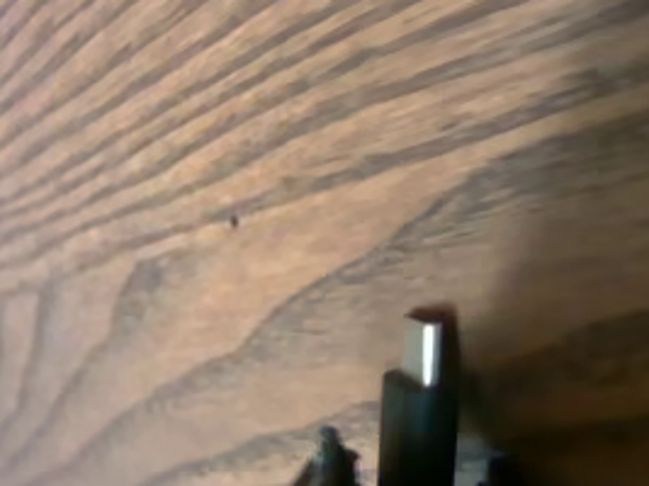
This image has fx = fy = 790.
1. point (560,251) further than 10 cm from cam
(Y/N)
N
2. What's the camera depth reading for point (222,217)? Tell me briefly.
Maybe 11.7 cm.
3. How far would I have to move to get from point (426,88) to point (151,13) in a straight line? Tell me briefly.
Approximately 4.7 cm.
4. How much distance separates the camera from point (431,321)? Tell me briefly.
It's roughly 9.1 cm from the lens.
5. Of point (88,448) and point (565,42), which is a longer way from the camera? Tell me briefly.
Probably point (88,448).
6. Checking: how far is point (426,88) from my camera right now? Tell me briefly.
Somewhere near 8.1 cm.
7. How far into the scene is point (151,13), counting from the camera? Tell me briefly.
It's about 11.0 cm away.
